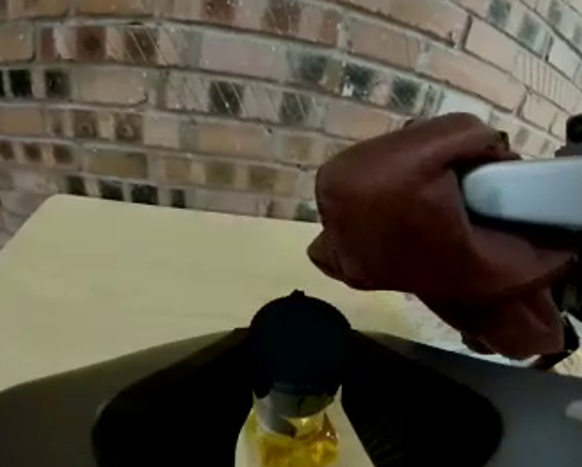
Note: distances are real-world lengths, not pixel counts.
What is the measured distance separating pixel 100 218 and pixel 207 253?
0.192 metres

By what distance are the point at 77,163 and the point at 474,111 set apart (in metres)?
0.682

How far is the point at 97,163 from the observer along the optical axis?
375 millimetres

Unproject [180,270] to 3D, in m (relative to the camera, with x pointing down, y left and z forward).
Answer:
(0.052, 0.151, 0.354)

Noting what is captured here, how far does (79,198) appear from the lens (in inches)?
15.75

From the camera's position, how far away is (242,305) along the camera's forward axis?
13.23 inches

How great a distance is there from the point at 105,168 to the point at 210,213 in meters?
0.194

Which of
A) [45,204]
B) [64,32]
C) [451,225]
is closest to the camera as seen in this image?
[451,225]

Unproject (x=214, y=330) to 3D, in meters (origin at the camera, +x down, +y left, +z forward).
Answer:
(0.114, 0.088, 0.301)

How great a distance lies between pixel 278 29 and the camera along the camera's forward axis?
285mm

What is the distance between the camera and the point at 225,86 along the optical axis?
12.92 inches

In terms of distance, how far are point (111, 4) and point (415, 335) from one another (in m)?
0.603

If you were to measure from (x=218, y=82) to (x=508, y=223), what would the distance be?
36.0 cm

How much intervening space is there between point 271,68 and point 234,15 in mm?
85

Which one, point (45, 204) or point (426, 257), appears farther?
point (45, 204)

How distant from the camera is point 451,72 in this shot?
33.5 cm

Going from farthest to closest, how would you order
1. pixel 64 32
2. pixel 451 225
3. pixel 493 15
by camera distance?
1. pixel 493 15
2. pixel 64 32
3. pixel 451 225

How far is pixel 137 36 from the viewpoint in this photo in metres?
0.266

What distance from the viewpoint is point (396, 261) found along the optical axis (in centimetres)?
10.7

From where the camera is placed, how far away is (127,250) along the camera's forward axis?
0.353 m

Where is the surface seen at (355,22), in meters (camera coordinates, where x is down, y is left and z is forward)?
(-0.275, -0.085, 0.285)

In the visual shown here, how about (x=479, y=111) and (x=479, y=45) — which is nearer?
(x=479, y=45)

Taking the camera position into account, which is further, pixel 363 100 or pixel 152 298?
pixel 363 100
